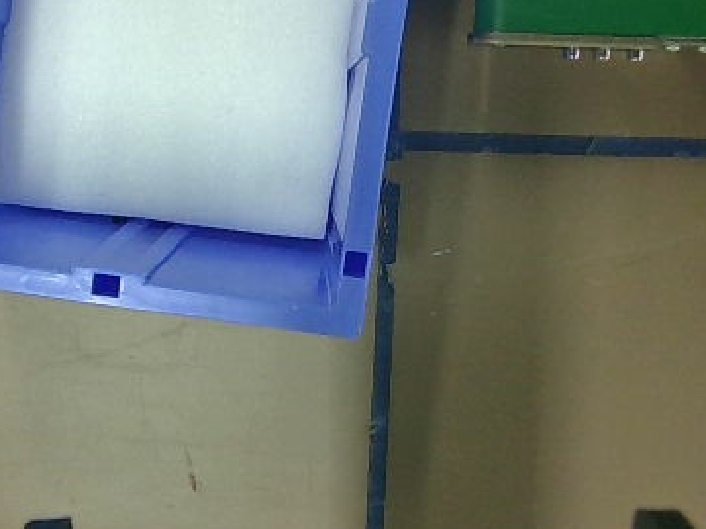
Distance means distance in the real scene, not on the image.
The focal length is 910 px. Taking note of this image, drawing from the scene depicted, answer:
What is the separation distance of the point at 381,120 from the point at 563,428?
0.240m

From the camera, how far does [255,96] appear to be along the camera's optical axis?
1.451ft

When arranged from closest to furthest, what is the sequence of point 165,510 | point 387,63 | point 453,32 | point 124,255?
point 387,63 → point 124,255 → point 453,32 → point 165,510

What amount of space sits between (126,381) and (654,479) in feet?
0.964

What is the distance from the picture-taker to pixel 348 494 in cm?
51.4

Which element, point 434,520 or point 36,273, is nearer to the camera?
point 36,273

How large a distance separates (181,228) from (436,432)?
180mm

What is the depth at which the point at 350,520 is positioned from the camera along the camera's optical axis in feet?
1.696

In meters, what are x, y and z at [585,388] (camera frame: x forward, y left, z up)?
(0.507, -0.125, -0.067)

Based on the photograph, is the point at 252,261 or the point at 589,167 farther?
the point at 589,167

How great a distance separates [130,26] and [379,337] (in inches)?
8.26

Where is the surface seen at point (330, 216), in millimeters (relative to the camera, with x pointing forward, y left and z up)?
(455, 11, 24)

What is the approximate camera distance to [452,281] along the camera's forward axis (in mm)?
494

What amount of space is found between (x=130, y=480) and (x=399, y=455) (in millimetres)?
151

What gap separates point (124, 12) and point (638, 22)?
0.783 feet

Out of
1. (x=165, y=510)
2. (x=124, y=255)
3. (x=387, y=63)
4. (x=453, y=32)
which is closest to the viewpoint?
(x=387, y=63)

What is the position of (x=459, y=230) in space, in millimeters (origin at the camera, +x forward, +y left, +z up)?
(489, -57, 19)

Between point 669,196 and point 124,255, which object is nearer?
point 124,255

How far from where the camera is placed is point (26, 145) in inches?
17.31

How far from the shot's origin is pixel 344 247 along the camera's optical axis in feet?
1.169

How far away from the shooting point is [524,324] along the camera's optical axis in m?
0.500

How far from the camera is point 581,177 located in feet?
1.596

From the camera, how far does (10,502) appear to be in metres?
0.510
